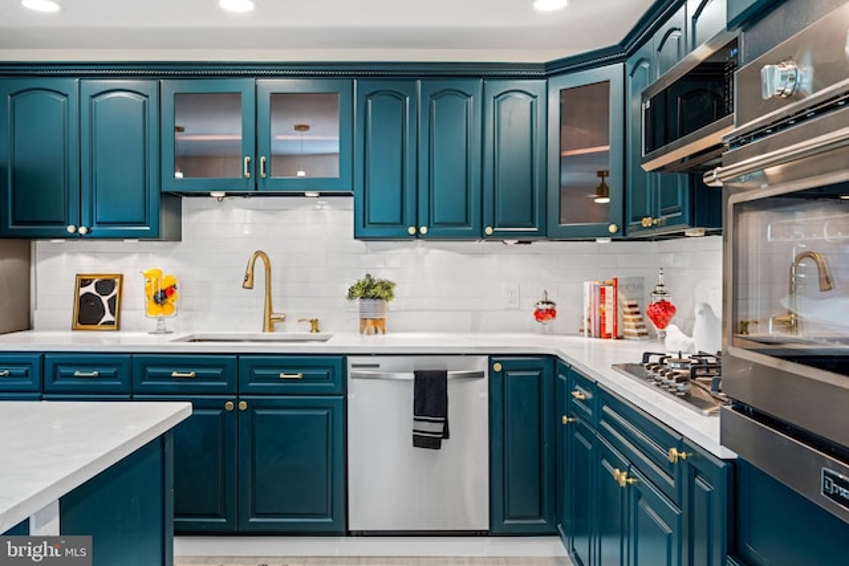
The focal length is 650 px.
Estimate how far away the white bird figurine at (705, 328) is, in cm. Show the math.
Endpoints: (707, 302), (707, 353)
True size ~ 19.3 cm
Size in the image = 353 - 302 = 51 px
Depth = focal length * true size / size in the image = 650 * 19.3 / 51 = 246.0 cm
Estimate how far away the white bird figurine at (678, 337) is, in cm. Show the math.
Endpoints: (663, 341), (694, 341)
True size ~ 11.9 cm
Size in the image = 694 - 663 = 31 px
Depth = focal length * true size / size in the image = 650 * 11.9 / 31 = 249.5 cm
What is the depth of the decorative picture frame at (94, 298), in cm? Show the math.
Endpoints: (97, 272), (97, 330)
True size ~ 32.1 cm
Size in the image = 330 - 272 = 58 px
Depth = focal length * true size / size in the image = 650 * 32.1 / 58 = 359.7 cm
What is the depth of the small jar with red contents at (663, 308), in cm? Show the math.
Endpoints: (660, 267), (661, 339)
True size ~ 32.5 cm
Size in the image = sqrt((661 - 660)**2 + (339 - 267)**2) = 72 px
Depth = focal length * true size / size in the image = 650 * 32.5 / 72 = 293.4 cm
